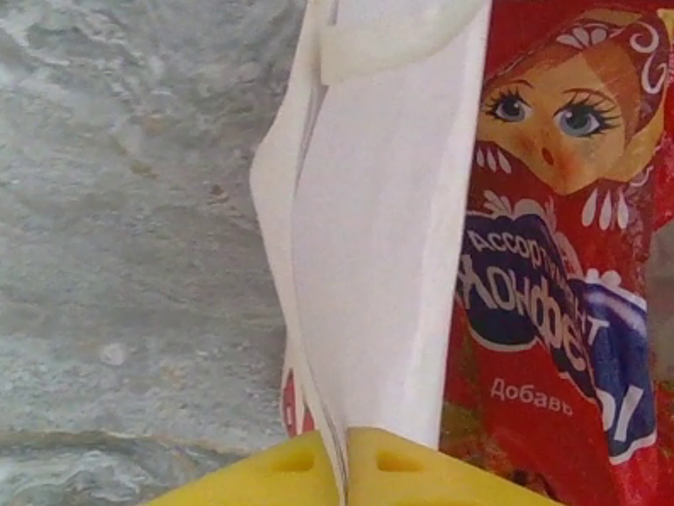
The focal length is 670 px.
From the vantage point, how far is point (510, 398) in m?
0.18

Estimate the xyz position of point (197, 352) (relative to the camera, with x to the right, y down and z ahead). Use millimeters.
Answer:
(-63, 45, 305)

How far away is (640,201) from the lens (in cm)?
15.8

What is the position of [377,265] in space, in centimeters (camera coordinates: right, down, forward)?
(0.6, 0.2, 9.3)

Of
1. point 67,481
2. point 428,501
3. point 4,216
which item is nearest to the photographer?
point 428,501

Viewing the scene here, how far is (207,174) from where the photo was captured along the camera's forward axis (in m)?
0.30

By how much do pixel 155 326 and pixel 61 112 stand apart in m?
0.10

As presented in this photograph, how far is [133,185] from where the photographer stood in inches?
11.36

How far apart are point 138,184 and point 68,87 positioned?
0.05m

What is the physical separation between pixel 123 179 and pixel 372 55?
224mm

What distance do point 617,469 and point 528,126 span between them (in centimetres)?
8.6

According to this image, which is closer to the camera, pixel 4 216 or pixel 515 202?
pixel 515 202

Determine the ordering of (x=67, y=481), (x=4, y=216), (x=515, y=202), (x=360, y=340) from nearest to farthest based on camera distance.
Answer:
(x=360, y=340) < (x=515, y=202) < (x=4, y=216) < (x=67, y=481)

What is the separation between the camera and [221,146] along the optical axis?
29.6 centimetres

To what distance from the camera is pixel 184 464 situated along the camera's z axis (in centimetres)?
31.0

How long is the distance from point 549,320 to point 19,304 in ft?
0.72

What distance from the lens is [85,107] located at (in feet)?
0.92

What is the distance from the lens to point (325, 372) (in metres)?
0.09

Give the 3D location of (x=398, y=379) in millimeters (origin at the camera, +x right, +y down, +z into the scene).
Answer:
(9, 18, 95)

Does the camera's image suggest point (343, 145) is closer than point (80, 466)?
Yes

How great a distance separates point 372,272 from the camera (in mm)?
93

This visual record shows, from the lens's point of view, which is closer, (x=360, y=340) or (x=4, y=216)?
(x=360, y=340)
